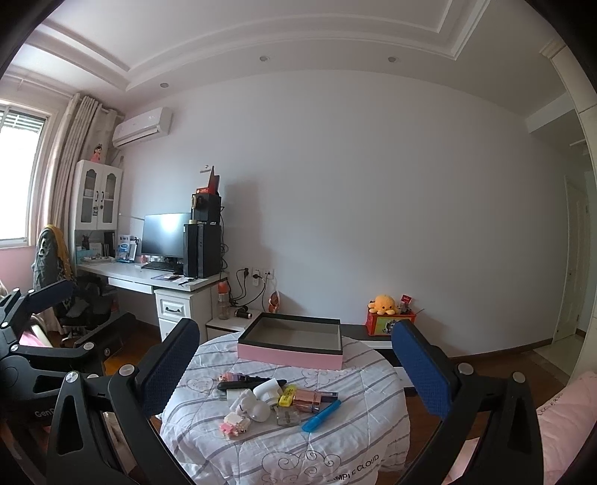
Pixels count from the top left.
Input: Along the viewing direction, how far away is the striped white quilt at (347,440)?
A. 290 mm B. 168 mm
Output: A
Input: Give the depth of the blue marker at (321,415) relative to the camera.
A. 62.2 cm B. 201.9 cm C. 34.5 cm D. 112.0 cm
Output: C
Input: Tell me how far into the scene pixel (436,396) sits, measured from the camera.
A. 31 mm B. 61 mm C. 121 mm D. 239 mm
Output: B
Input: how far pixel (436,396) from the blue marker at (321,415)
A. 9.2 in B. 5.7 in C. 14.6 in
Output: C
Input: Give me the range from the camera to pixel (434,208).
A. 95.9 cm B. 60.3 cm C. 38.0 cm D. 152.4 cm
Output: D
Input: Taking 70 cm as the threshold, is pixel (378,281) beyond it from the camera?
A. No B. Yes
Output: B
